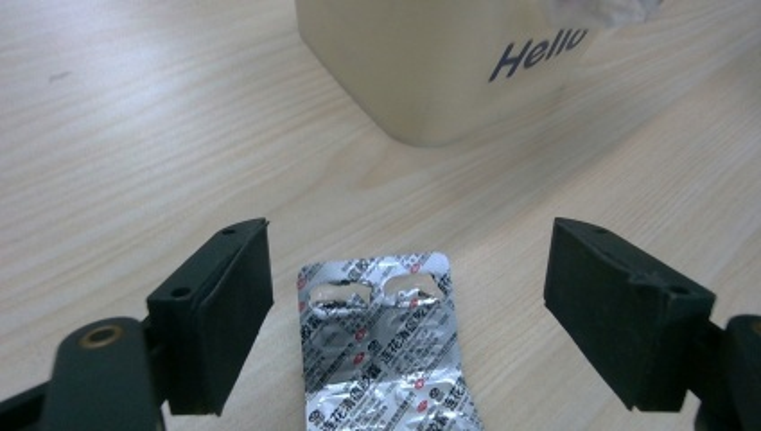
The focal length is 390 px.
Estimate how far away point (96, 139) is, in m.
0.19
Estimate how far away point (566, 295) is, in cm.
9.0
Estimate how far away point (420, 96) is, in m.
0.18
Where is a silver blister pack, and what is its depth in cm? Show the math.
Location: (384, 381)
Opposite edges: (301, 351), (456, 341)
Size in pixels = √((456 - 301)² + (351 - 341)²) = 155 px
Actual size ≈ 5.7 cm
Distance from the camera = focal length · actual size / size in pixels = 390 · 5.7 / 155 = 14.3 cm
